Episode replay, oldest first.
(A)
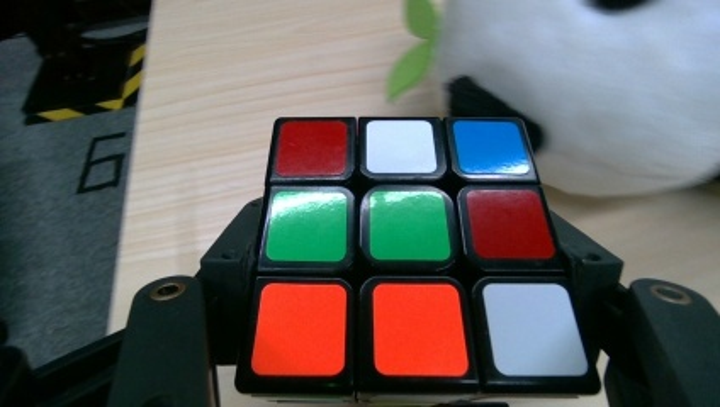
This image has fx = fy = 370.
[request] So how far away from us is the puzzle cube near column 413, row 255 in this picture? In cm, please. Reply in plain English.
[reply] About 6.0 cm.
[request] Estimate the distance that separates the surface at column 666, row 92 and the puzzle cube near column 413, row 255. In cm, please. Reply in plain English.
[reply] 10.0 cm or so.
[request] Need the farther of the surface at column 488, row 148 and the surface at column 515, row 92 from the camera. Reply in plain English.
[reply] The surface at column 515, row 92, by depth.
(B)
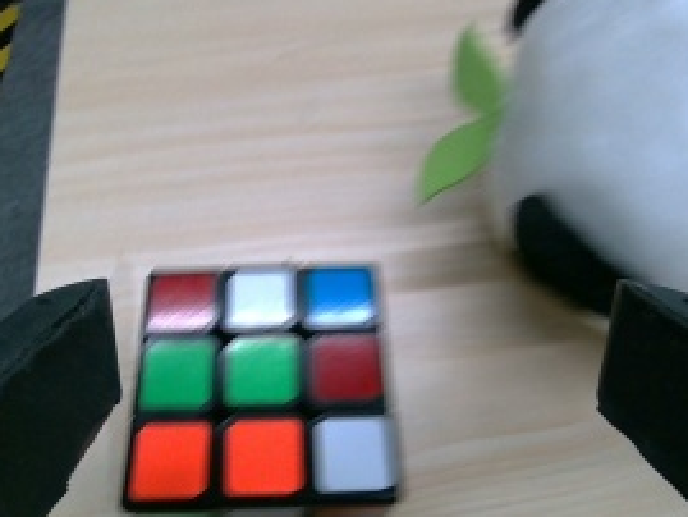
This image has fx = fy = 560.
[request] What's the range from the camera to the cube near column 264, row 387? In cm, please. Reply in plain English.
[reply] Roughly 11.8 cm from the viewpoint.
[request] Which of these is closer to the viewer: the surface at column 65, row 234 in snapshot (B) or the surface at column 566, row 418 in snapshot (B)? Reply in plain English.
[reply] I'd say the surface at column 566, row 418 in snapshot (B).
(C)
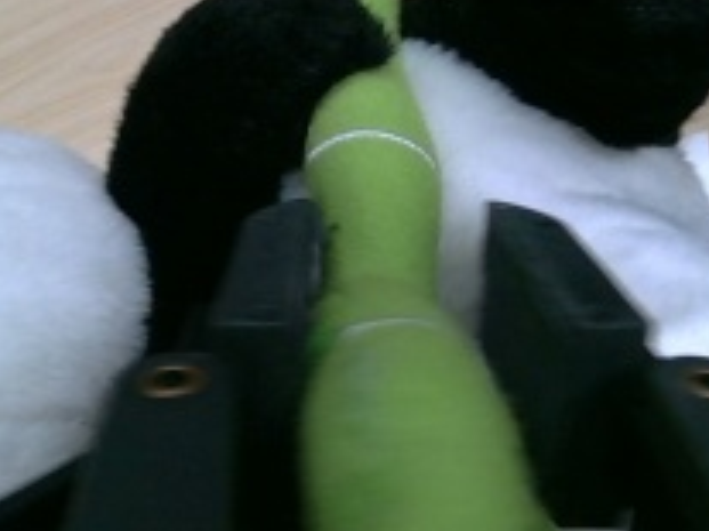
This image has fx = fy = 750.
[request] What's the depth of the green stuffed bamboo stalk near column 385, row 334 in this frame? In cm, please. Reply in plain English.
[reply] Roughly 7.7 cm from the viewpoint.
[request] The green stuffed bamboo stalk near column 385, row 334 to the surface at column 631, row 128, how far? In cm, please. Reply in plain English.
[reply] Best guess: 8.1 cm.
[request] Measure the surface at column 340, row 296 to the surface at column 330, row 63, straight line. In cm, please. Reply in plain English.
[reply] Just about 4.3 cm.
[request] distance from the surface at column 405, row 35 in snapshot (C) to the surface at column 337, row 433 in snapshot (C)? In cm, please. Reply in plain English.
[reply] It comes to 9.9 cm.
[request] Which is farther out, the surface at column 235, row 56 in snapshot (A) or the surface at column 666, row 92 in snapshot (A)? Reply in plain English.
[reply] The surface at column 235, row 56 in snapshot (A) is further.
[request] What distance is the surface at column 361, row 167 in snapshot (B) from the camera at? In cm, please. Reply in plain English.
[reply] Looks like 23.1 cm.
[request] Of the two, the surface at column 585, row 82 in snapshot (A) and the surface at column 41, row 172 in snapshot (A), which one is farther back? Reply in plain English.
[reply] Farther: the surface at column 41, row 172 in snapshot (A)
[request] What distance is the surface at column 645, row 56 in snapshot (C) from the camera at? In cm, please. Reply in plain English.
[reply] The depth is 12.4 cm.
